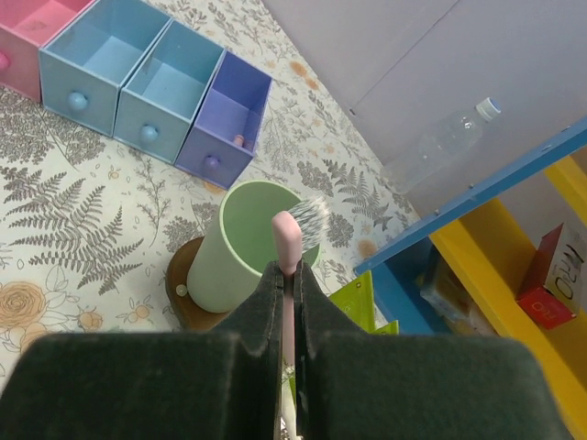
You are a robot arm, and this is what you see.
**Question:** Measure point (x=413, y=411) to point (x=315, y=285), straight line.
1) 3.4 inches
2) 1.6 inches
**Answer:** 1)

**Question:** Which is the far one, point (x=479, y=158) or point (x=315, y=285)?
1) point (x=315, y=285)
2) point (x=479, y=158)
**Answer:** 2)

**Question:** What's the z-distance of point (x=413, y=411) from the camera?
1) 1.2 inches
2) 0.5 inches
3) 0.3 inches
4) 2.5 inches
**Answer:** 1)

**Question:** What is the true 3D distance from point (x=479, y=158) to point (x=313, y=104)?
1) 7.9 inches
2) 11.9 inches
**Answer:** 2)

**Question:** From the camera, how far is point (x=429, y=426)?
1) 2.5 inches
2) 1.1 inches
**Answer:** 2)

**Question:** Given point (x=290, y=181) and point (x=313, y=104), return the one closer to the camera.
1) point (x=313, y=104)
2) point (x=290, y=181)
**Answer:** 2)

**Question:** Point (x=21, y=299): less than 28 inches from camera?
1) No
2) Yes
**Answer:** 2)

